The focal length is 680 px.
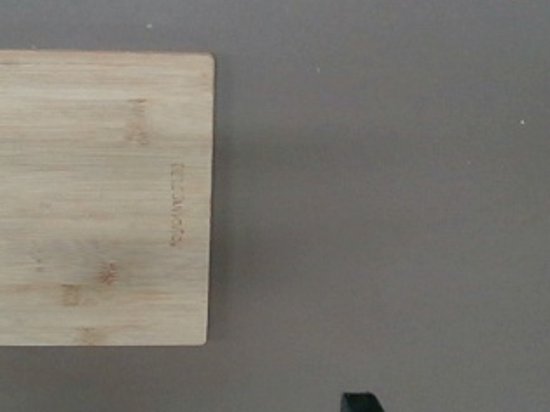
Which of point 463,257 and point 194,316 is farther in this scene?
point 463,257

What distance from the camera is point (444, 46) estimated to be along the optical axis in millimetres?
540

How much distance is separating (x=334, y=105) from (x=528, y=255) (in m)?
0.214

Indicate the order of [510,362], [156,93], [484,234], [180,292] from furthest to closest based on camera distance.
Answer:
[510,362] → [484,234] → [180,292] → [156,93]

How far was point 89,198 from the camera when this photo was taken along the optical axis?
0.511 m

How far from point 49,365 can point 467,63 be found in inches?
16.45

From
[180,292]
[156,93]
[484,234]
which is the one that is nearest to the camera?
[156,93]

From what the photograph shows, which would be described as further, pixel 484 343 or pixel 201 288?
pixel 484 343

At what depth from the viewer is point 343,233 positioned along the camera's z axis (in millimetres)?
569

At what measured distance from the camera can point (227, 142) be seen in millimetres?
530

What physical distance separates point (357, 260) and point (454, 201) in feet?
0.306

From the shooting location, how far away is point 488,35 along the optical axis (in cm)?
54.4

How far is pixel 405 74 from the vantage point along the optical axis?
21.29 inches

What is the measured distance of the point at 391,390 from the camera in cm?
61.9

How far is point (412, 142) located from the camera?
0.558m

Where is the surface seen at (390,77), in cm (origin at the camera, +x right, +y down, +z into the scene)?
(8.9, -10.1, 53.9)

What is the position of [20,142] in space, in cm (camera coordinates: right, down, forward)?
(-19.2, -4.8, 48.9)

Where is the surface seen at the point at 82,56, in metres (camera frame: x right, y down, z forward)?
(-0.141, -0.110, 0.479)

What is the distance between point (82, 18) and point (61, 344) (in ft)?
0.857

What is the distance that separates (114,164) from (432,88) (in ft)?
0.841

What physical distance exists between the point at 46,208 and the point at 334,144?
23.2 centimetres

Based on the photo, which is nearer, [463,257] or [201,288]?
[201,288]

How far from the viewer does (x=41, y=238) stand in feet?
1.684
